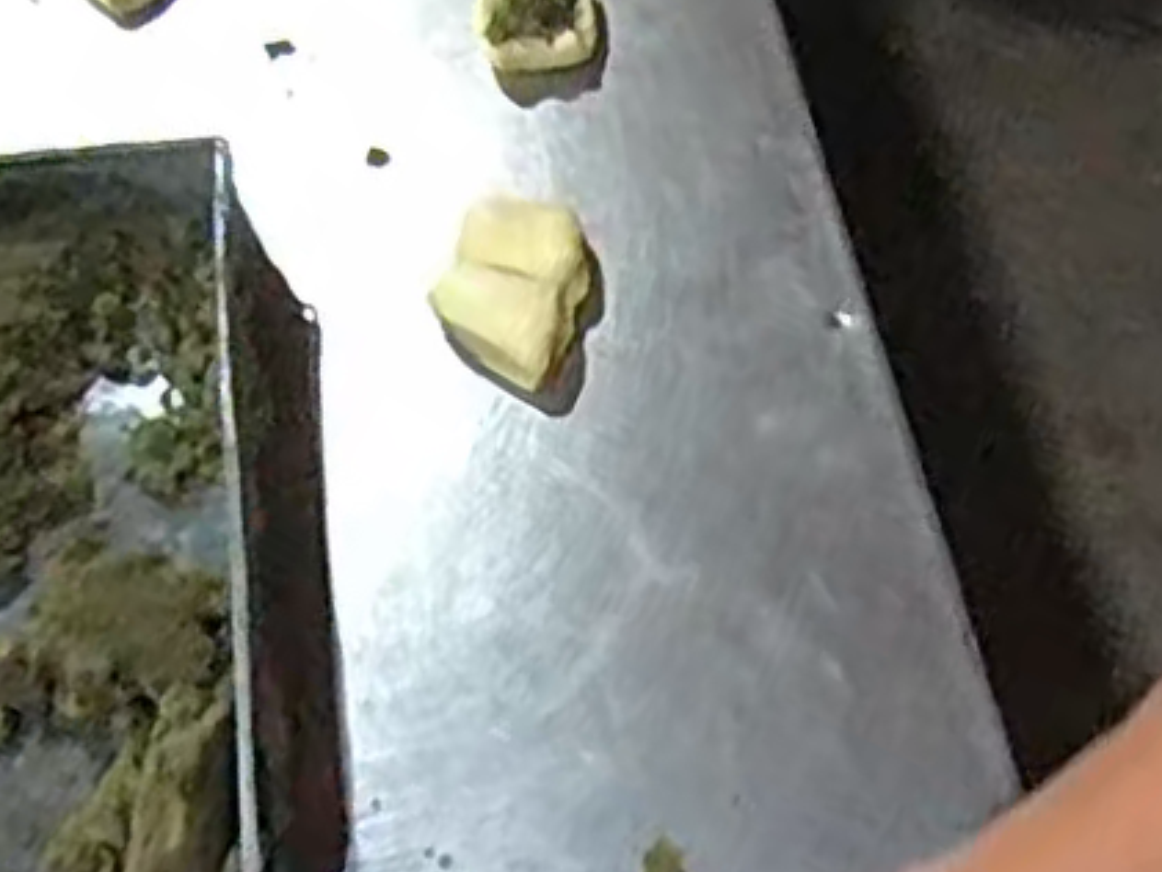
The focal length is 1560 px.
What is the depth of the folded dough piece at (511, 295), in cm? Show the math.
Edge pixels: (564, 207), (488, 375)
Physical size ≈ 8.3 cm
Size in the image = √((564 - 488)² + (375 - 207)²) = 184 px
Distance from the camera = focal length × physical size / size in the image = 1560 × 8.3 / 184 = 70.4 cm
